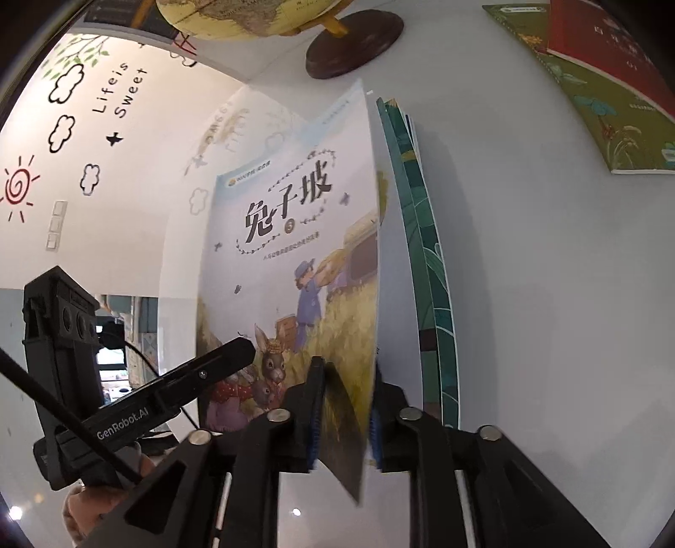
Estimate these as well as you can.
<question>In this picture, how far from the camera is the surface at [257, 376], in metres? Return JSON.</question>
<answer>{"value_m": 0.154}</answer>
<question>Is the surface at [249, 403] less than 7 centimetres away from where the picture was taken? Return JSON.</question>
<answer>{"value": false}</answer>
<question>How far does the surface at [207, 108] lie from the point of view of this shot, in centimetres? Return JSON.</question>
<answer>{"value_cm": 121.3}</answer>
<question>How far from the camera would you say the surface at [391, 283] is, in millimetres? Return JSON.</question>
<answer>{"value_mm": 161}</answer>
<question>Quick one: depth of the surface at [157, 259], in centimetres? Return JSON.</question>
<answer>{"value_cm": 116.8}</answer>
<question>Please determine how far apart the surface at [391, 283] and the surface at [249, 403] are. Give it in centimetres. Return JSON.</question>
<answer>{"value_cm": 12.2}</answer>
